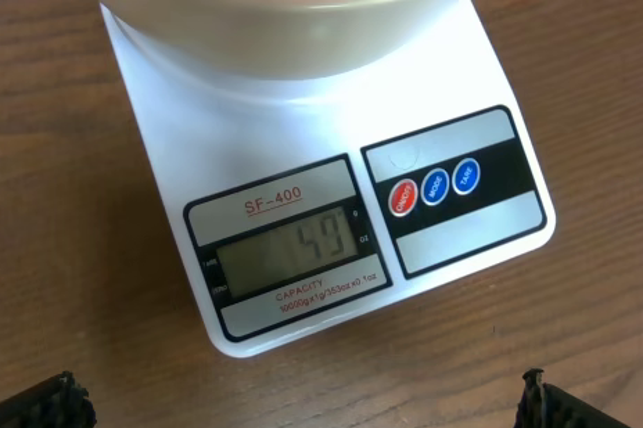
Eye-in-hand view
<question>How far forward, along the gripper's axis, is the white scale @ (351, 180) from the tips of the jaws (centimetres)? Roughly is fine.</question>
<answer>10 centimetres</answer>
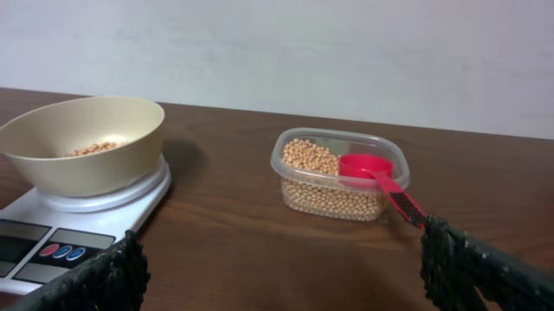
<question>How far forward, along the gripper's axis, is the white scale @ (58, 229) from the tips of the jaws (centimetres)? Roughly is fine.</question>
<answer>15 centimetres</answer>
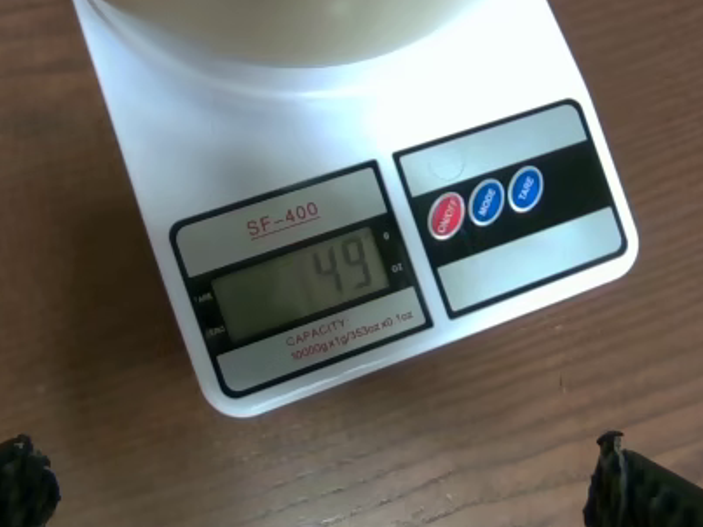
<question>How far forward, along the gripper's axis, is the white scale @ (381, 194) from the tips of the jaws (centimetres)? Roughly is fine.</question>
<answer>10 centimetres</answer>
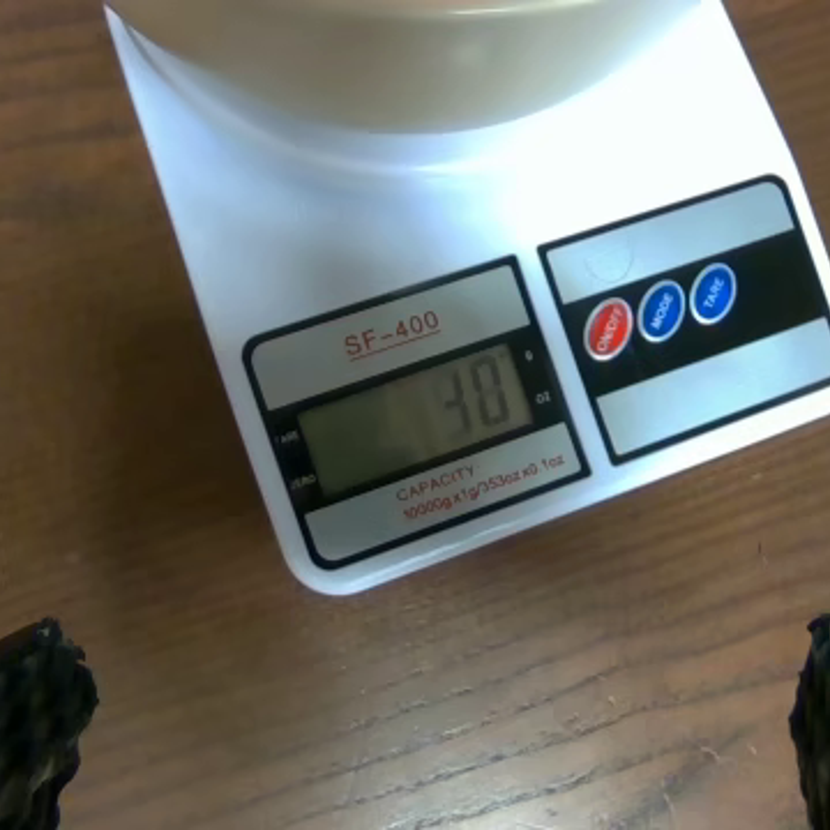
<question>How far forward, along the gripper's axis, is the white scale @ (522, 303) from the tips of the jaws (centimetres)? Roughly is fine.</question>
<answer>10 centimetres</answer>
